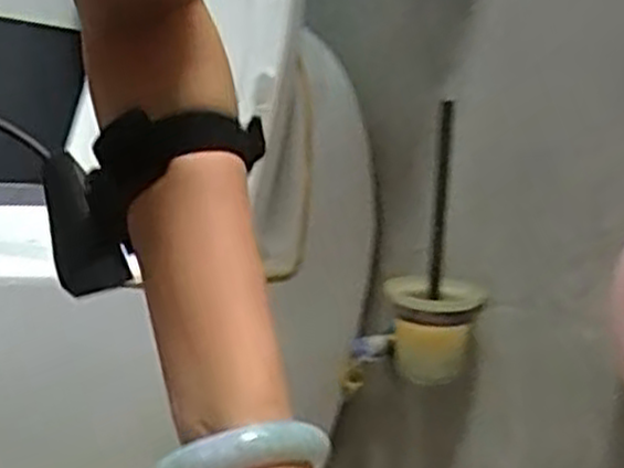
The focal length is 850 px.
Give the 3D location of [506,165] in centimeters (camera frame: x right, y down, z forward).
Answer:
(25.1, -8.9, 110.7)

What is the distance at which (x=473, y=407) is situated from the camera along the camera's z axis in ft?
3.631

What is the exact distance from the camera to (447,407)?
1084mm

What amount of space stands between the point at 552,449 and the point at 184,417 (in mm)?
816

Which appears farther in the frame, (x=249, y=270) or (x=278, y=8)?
(x=278, y=8)

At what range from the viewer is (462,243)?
1143 millimetres

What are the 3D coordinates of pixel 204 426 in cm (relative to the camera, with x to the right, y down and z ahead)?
(-4.1, 7.4, 32.8)

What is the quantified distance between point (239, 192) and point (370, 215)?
0.809 metres

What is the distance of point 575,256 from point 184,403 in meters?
0.764

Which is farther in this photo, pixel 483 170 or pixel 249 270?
pixel 483 170

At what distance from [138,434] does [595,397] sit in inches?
21.61

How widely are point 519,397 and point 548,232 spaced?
0.211 meters

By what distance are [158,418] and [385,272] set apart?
0.350 m

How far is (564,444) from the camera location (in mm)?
1042

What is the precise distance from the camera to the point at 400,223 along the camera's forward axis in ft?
3.685

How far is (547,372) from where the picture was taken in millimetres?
1049

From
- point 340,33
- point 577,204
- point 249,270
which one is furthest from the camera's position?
point 340,33

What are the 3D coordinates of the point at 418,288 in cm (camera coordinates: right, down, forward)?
(13.0, 6.7, 105.2)

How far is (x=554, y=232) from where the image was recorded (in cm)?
104.3

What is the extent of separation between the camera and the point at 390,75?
1181mm

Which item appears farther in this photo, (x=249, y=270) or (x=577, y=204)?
(x=577, y=204)

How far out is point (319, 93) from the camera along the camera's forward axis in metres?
1.099

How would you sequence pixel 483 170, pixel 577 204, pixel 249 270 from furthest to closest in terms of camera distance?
pixel 483 170 → pixel 577 204 → pixel 249 270
